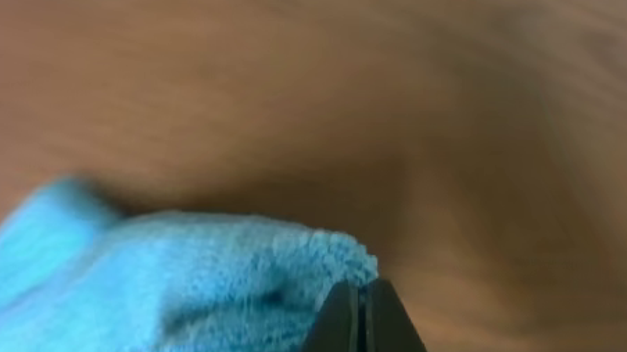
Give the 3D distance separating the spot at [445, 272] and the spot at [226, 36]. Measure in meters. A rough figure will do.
0.22 m
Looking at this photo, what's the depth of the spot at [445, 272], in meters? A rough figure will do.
0.30 m
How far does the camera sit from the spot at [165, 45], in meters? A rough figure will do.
0.30 m
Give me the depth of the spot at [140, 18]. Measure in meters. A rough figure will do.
0.30 m
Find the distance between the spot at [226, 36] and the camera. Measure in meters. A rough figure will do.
0.31 m
